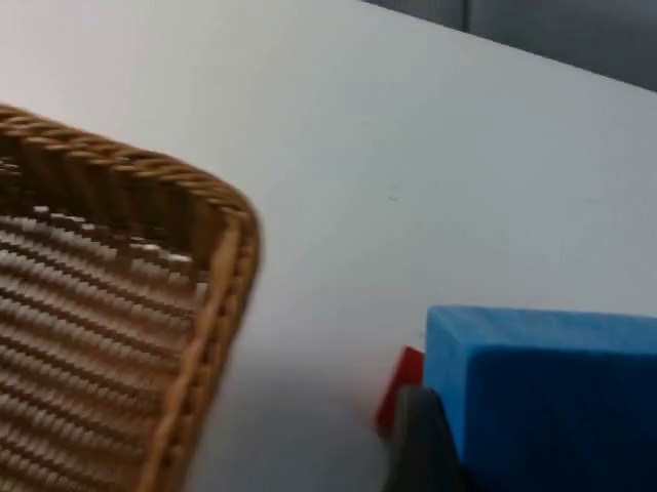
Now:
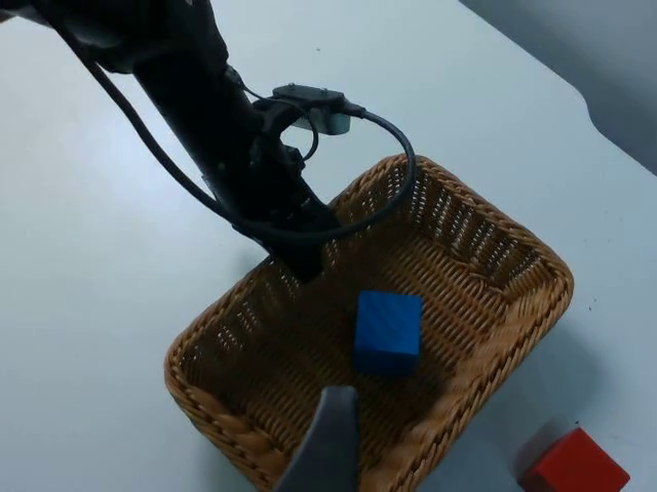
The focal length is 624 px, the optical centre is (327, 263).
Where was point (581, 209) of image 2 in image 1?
[361, 101]
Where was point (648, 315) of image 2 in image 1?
[463, 189]
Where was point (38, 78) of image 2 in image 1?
out of view
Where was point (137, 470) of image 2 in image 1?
out of view
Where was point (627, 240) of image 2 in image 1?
[419, 115]
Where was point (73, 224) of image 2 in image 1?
out of view
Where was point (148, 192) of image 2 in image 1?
out of view
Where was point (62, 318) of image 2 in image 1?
out of view
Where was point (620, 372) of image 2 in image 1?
[450, 264]
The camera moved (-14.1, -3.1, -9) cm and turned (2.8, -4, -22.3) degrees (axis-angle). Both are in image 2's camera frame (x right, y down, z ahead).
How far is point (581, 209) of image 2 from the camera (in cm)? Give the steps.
Same point in image 1: (361, 101)
Lens distortion: small
Without the rotation = (361, 101) rotated by (-2.8, 4, 22.3) degrees = (456, 164)
Parallax in x = 456 - 581 = -125 px
Pixels from centre = 456 - 327 = 129 px
Depth = (focal length * move right - pixels from centre * move ahead) / parallax = (624 * (-14.1) - 129 * (-9)) / (-125) = (-8798.4 - (-1161)) / (-125) = -7637.4 / (-125) = 61.1 cm
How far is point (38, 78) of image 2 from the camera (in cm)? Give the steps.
Same point in image 1: out of view, so can't triangulate
Depth by eye: about 67.4 cm
